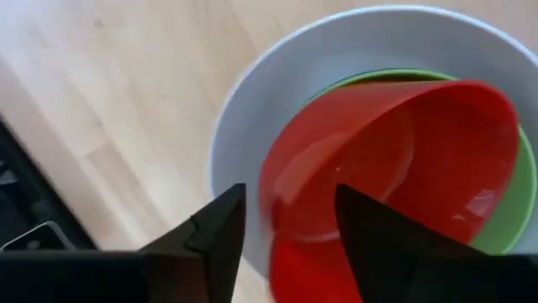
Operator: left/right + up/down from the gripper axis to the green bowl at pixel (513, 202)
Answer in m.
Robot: 0.131 m right / 0.027 m down
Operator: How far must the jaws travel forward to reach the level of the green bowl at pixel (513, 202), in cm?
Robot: 4.0 cm
